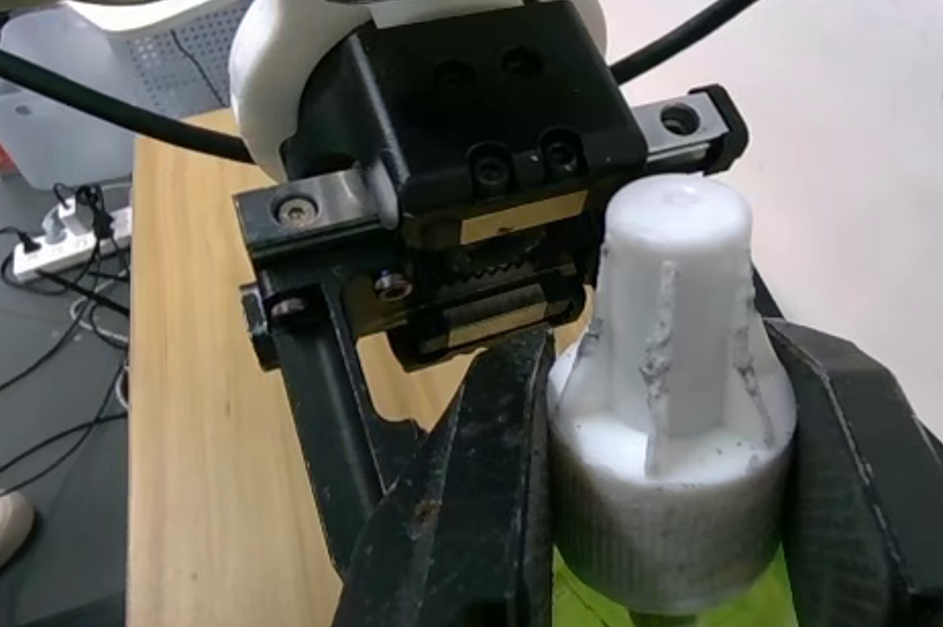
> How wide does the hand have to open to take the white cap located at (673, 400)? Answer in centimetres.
2.4 centimetres
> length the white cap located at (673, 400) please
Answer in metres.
0.044 metres
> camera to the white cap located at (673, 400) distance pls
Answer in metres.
0.074 metres
